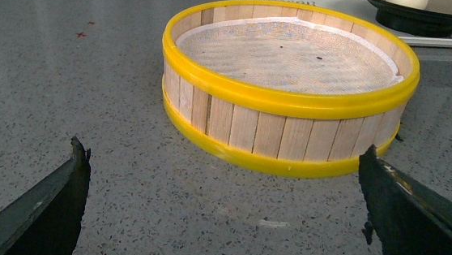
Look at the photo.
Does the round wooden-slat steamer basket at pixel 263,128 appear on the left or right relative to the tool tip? right
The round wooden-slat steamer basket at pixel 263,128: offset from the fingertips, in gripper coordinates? Right: 3.9 cm, down: 5.7 cm, forward: 9.9 cm
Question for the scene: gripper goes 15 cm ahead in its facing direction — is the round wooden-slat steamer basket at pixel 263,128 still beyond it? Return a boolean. False
